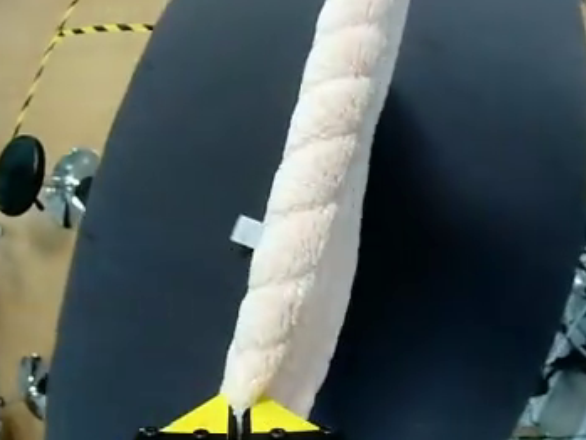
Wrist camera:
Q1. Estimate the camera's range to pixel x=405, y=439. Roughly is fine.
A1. 36 cm

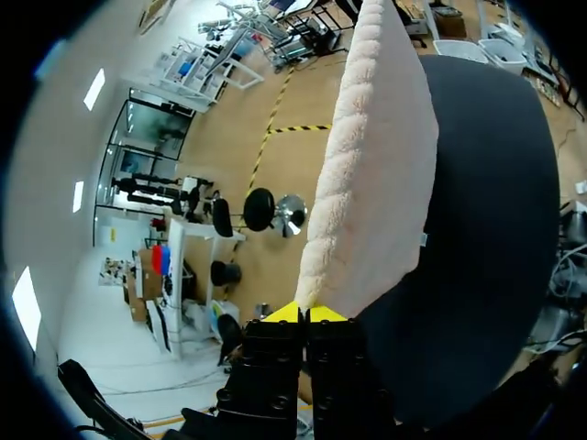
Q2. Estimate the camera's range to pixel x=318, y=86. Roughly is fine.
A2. 151 cm

